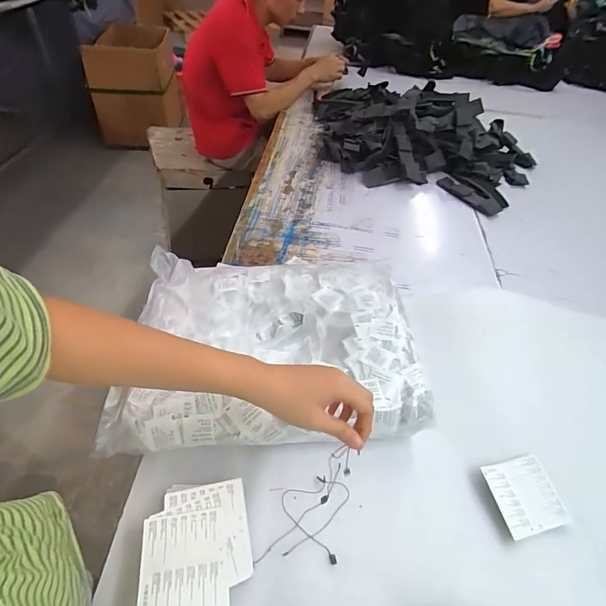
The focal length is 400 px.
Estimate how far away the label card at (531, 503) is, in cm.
53.5
